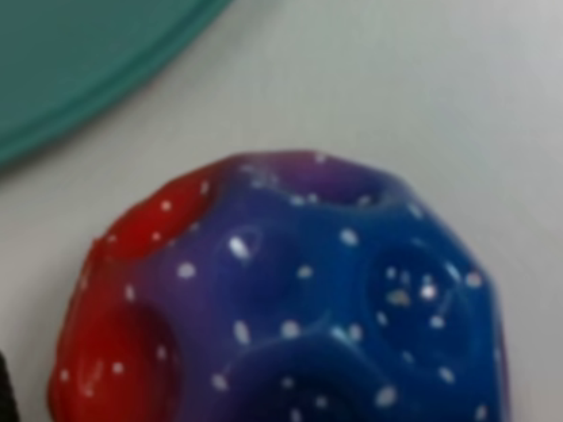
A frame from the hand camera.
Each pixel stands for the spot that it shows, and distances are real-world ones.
The estimated distance from the spot at pixel (11, 368) to the spot at pixel (79, 14) is 6.5cm.
The spot at pixel (79, 14) sits 14.8cm from the camera.
The Euclidean distance from the spot at pixel (207, 384) to the spot at pixel (48, 69) measures 7.6cm.
The camera depth at the spot at pixel (207, 384) is 9.5cm.
The distance of the spot at pixel (133, 116) from the spot at pixel (506, 34) is about 7.3cm.
The estimated depth of the spot at pixel (11, 368) from the camera is 15.3cm.
